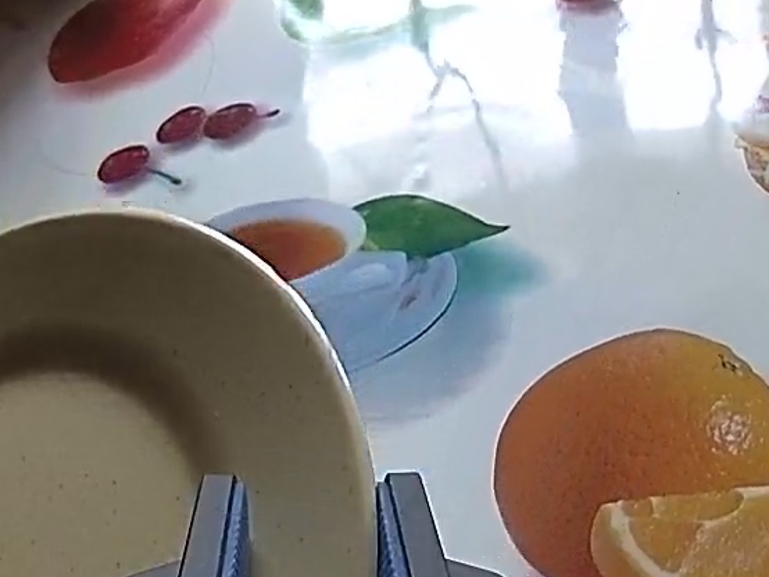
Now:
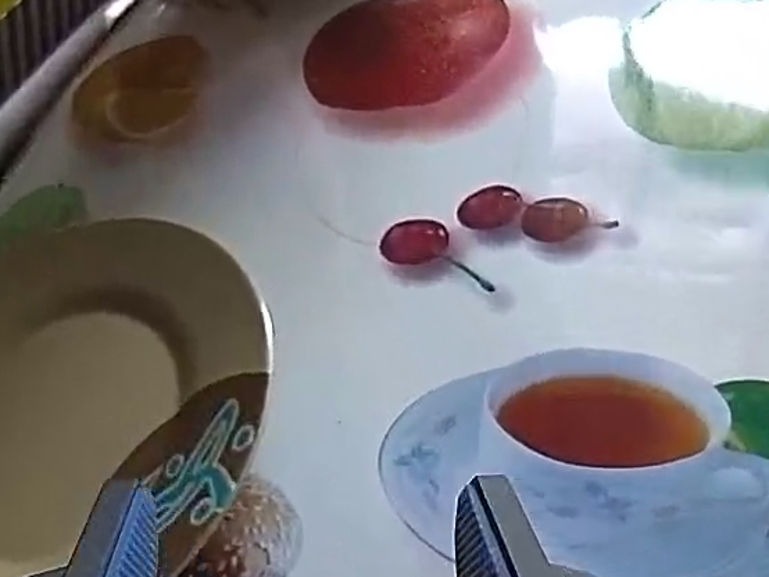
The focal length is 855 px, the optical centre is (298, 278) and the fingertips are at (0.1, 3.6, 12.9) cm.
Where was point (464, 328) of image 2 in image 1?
[156, 214]
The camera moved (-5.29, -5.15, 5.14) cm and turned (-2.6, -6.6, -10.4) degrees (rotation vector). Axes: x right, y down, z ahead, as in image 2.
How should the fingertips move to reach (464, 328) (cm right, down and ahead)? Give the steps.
Match in image 1: (156, 214)
Lens distortion: small
Without the rotation = (156, 214) rotated by (2.6, 6.6, 10.4) degrees = (272, 160)
Parallax in x = 272 − 464 = -192 px
Pixels from centre = 272 − 298 = -26 px
Depth = (focal length × move right − pixels from centre × move ahead) / parallax = (855 × (-5.29) − (-26) × 5.14) / (-192) = (-4522.95 − (-133.64)) / (-192) = -4389.31 / (-192) = 22.9 cm
Right of the camera = (x − centre x) × depth / focal length = (464 − 298) × 22.9 / 855 = 4.4 cm
Down from the camera = (y − centre y) × depth / focal length = (328 − 278) × 22.9 / 855 = 1.3 cm
From the fingertips = (right, down, depth) − fingertips = (4.4, 1.3, 22.9) − (0.1, 3.6, 12.9) = (4.3, -2.3, 10.0) cm
Would the fingertips close on that exact spot? no
